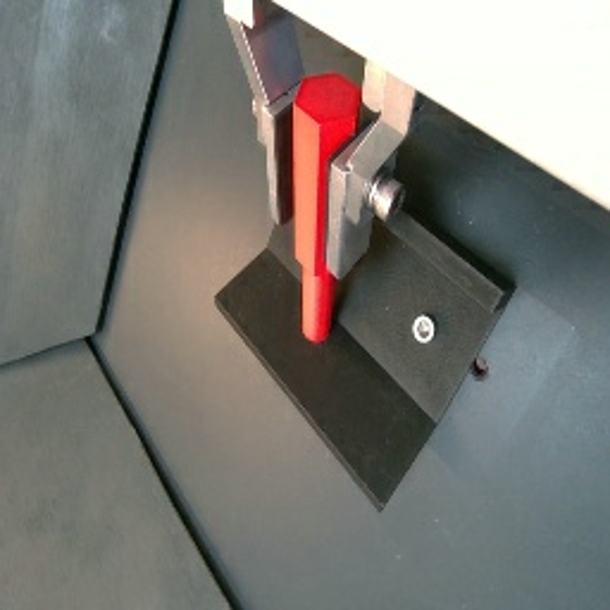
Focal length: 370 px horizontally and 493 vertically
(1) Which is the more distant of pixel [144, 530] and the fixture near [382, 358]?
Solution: pixel [144, 530]
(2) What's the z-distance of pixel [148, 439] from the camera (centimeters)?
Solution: ~31.7 cm
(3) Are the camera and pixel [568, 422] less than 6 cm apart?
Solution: no
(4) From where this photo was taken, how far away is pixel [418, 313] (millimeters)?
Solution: ~175 mm
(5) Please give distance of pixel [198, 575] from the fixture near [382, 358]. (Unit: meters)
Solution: ~0.189 m
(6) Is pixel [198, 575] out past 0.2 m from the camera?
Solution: yes
